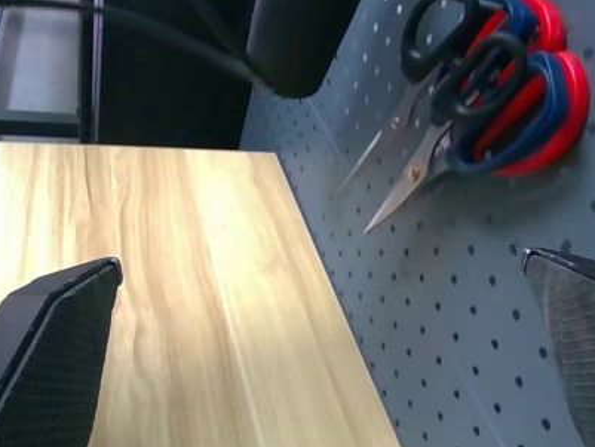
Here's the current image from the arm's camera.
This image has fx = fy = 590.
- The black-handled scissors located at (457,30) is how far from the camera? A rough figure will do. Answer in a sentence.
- The camera sees the black-handled scissors located at (457,30) at a depth of 29 centimeters.
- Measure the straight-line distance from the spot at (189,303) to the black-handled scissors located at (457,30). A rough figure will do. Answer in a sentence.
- distance from the spot at (189,303) to the black-handled scissors located at (457,30) is roughly 27 centimeters
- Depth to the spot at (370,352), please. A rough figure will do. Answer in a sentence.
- The spot at (370,352) appears at a camera distance of 44 centimeters.
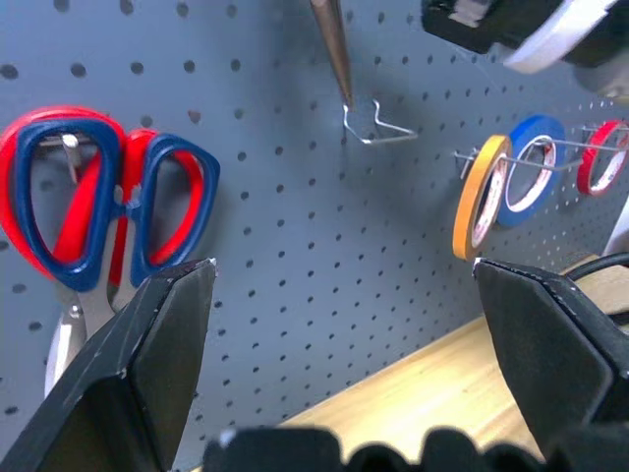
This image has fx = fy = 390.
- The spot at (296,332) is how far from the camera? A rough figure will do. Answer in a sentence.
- The camera sees the spot at (296,332) at a depth of 32 centimeters.
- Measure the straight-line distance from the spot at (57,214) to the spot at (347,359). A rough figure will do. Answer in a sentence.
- distance from the spot at (57,214) to the spot at (347,359) is roughly 28 centimeters
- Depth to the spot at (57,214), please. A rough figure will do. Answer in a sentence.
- The spot at (57,214) appears at a camera distance of 18 centimeters.
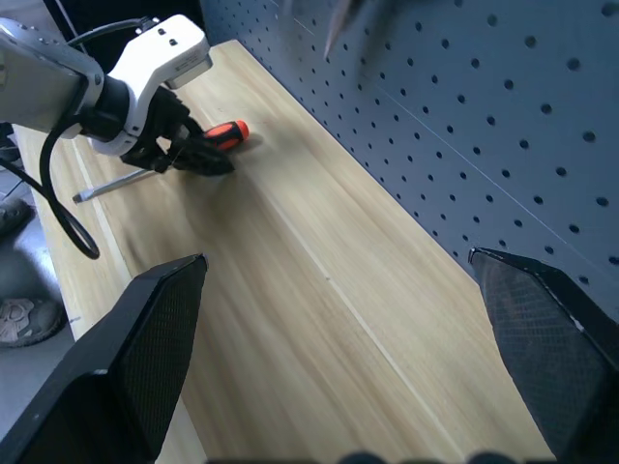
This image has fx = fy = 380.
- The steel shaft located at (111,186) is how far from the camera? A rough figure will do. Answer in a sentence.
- The camera sees the steel shaft located at (111,186) at a depth of 37 centimeters.
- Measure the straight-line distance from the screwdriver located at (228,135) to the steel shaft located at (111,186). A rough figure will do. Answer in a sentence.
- distance from the screwdriver located at (228,135) to the steel shaft located at (111,186) is roughly 12 centimeters
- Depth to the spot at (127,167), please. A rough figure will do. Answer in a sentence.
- The spot at (127,167) appears at a camera distance of 39 centimeters.
